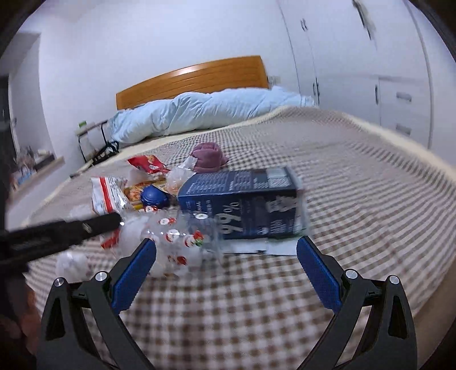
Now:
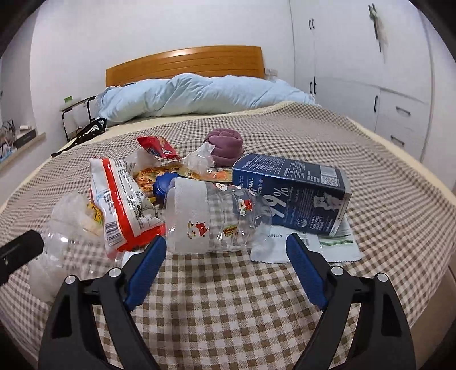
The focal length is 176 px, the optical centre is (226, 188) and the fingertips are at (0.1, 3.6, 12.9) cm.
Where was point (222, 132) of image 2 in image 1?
[203, 146]
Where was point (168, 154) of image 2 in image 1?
[154, 169]
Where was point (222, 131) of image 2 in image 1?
[204, 144]
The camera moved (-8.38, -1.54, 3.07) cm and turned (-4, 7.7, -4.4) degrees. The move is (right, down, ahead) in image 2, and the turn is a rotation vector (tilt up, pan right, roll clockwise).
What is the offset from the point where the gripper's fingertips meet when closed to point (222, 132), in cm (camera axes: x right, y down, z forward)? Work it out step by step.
Same point in image 1: (203, 146)
Lens distortion: small
Corrected for the turn = (203, 146) rotated by (4, -7.7, 4.4) degrees = (182, 129)
Disparity in x = 182 - 222 = -40 px
Pixels from centre = 182 - 226 = -44 px
Depth = (focal length * move right - pixels from centre * move ahead) / disparity = (176 * (-8.38) - (-44) * 3.07) / (-40) = (-1474.88 - (-135.08)) / (-40) = -1339.8 / (-40) = 33.5 cm
Right of the camera ~ -0.9 cm
Down from the camera ~ -11.1 cm
From the fingertips = (right, down, depth) - fingertips = (-0.9, -11.1, 33.5) - (0.1, 3.6, 12.9) = (-1.0, -14.7, 20.6) cm
Between the fingers? no
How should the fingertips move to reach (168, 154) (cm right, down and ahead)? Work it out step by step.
Same point in image 1: (154, 169)
Lens distortion: small
Corrected for the turn = (154, 169) rotated by (4, -7.7, 4.4) degrees = (126, 148)
Disparity in x = 126 - 168 = -42 px
Pixels from centre = 126 - 226 = -100 px
Depth = (focal length * move right - pixels from centre * move ahead) / disparity = (176 * (-8.38) - (-100) * 3.07) / (-42) = (-1474.88 - (-307)) / (-42) = -1167.88 / (-42) = 27.8 cm
Right of the camera ~ -9.8 cm
Down from the camera ~ -5.7 cm
From the fingertips = (right, down, depth) - fingertips = (-9.8, -5.7, 27.8) - (0.1, 3.6, 12.9) = (-9.9, -9.3, 14.9) cm
Between the fingers? no
